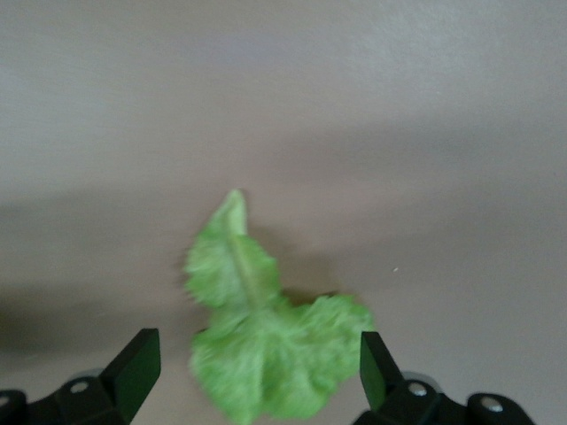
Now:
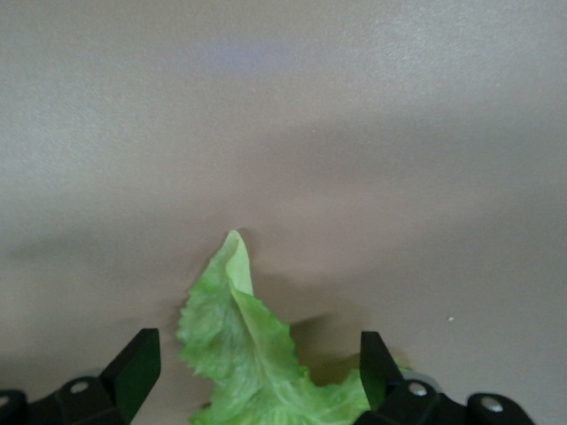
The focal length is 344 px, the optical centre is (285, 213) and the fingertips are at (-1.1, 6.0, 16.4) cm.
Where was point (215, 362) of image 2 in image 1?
[214, 293]
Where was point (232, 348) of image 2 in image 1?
[228, 282]
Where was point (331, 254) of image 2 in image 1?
[309, 213]
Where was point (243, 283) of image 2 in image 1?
[239, 231]
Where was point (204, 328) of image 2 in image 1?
[206, 265]
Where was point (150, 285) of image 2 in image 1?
[165, 230]
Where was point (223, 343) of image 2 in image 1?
[221, 277]
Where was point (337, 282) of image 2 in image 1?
[312, 237]
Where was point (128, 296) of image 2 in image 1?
[147, 238]
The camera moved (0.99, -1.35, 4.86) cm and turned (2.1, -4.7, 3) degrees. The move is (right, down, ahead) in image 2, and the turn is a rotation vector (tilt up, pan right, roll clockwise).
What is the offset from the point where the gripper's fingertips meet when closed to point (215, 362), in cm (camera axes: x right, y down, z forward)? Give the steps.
Match in image 1: (214, 293)
Lens distortion: small
Corrected for the turn = (214, 293) rotated by (-2.1, 4.7, -3) degrees = (247, 308)
Parallax in y = 308 - 362 = -54 px
Pixels from centre = 308 - 213 = 95 px
Depth = (focal length * move down - pixels from centre * move ahead) / parallax = (344 * (-1.35) - 95 * 4.86) / (-54) = (-464.4 - 461.7) / (-54) = -926.1 / (-54) = 17.2 cm
Right of the camera = (x - centre x) * depth / focal length = (215 - 285) * 17.2 / 344 = -3.5 cm
Down from the camera = (y - centre y) * depth / focal length = (362 - 213) * 17.2 / 344 = 7.4 cm
From the fingertips = (right, down, depth) - fingertips = (-3.5, 7.4, 17.2) - (-1.1, 6.0, 16.4) = (-2.4, 1.4, 0.8) cm
If I closed now, would that point be between the fingertips? maybe
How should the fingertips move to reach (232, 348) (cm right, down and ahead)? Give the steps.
Match in image 1: (228, 282)
Lens distortion: small
Corrected for the turn = (228, 282) rotated by (-2.1, 4.7, -3) degrees = (260, 297)
Parallax in y = 297 - 348 = -51 px
Pixels from centre = 297 - 213 = 84 px
Depth = (focal length * move down - pixels from centre * move ahead) / parallax = (344 * (-1.35) - 84 * 4.86) / (-51) = (-464.4 - 408.24) / (-51) = -872.64 / (-51) = 17.1 cm
Right of the camera = (x - centre x) * depth / focal length = (232 - 285) * 17.1 / 344 = -2.6 cm
Down from the camera = (y - centre y) * depth / focal length = (348 - 213) * 17.1 / 344 = 6.7 cm
From the fingertips = (right, down, depth) - fingertips = (-2.6, 6.7, 17.1) - (-1.1, 6.0, 16.4) = (-1.5, 0.7, 0.7) cm
If I closed now, would that point be between the fingertips? maybe
